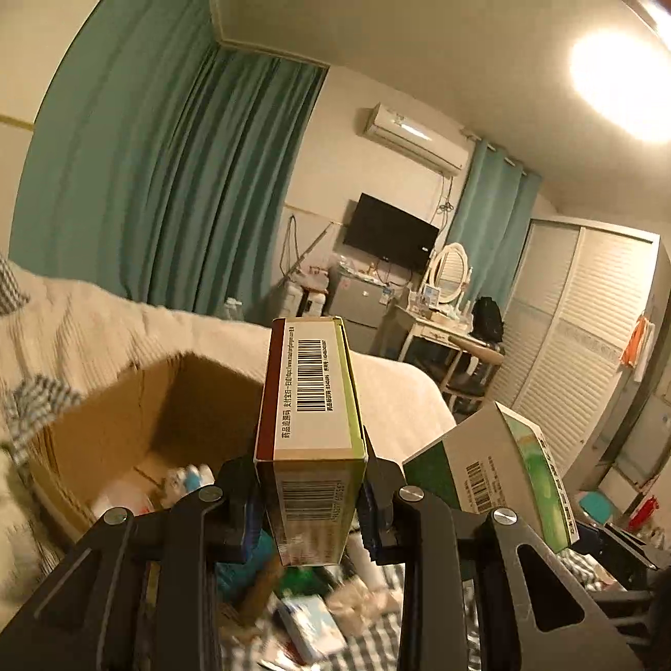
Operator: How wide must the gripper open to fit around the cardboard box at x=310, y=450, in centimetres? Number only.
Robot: 2.9
